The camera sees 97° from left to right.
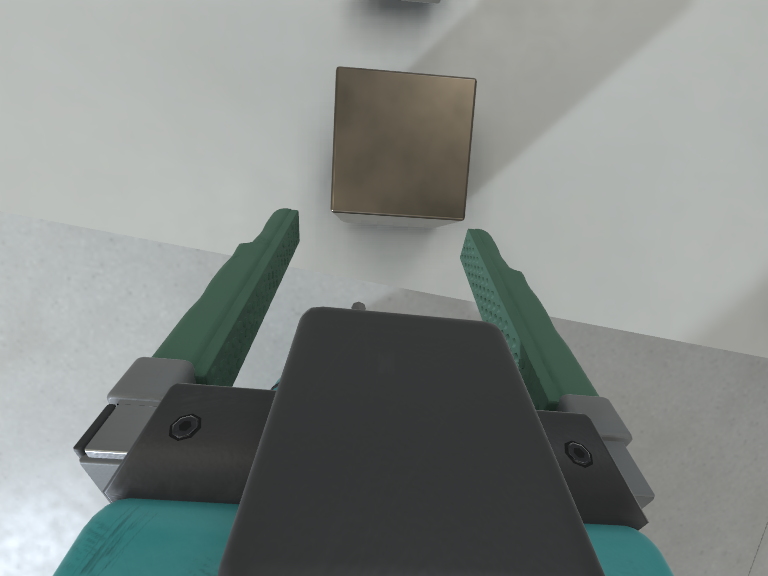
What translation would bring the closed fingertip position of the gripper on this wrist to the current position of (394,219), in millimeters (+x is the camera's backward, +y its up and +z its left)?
(-40, 16, -7)

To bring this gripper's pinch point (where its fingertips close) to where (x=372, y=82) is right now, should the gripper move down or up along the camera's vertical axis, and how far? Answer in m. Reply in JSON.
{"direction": "up", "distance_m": 0.081}

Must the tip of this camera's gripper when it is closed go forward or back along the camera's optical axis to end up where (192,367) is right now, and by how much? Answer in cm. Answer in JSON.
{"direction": "back", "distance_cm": 9.0}

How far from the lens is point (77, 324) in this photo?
104.7 cm

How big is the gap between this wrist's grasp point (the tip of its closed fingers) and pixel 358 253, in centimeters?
10.7

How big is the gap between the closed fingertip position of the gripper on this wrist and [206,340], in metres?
0.10

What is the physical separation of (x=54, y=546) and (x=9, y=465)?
0.32 m

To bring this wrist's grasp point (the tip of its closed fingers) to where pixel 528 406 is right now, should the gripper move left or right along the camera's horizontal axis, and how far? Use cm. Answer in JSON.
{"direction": "right", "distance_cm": 1.8}

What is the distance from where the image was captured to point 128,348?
1.06 m

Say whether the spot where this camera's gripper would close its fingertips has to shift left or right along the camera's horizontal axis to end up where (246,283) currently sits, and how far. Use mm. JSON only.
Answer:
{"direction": "left", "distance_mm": 43}

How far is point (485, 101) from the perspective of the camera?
0.856 ft

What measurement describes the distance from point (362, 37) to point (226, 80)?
10.6 cm

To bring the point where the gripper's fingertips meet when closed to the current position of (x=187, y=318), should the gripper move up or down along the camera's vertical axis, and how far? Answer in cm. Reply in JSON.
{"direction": "down", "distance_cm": 3.4}

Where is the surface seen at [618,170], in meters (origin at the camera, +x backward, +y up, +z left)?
(-0.272, 0.095, -0.189)

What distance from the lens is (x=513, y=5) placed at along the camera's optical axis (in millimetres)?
253

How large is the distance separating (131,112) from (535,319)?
0.31 metres

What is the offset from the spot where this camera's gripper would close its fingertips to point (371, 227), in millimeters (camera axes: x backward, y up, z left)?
(-103, 22, 9)

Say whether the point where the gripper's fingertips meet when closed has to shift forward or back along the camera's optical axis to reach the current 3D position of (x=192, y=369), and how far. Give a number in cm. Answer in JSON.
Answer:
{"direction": "back", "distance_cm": 9.0}

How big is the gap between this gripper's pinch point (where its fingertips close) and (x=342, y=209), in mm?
32

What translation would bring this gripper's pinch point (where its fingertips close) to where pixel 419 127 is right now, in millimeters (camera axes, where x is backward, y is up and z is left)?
(-13, 59, -20)
